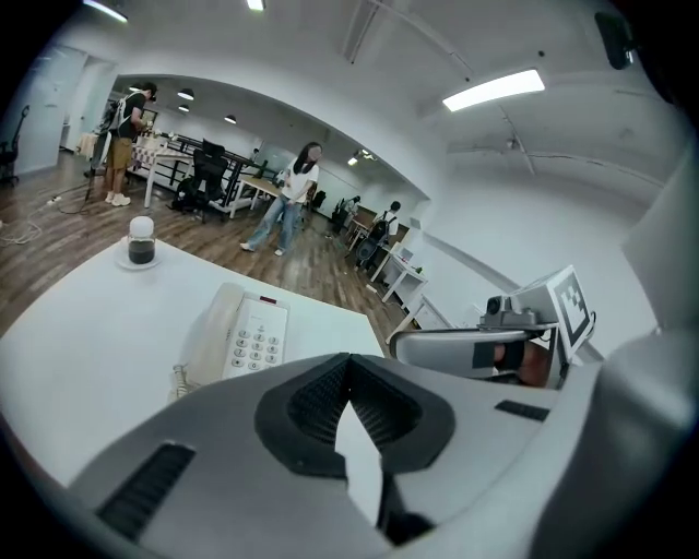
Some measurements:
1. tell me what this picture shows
a wrist or hand-held gripper camera looks over a white table with a corded phone and a small jar on a dish, with people and desks in an office-like room behind.
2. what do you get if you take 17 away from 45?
45 minus 17 is 28.
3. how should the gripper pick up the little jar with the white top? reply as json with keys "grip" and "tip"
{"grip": "gently around the sides", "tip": "keep it upright and lift it slowly"}
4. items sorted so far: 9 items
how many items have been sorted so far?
9 items
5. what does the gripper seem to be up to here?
working with items on a white table
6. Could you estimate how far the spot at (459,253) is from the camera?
2.3 m or so.
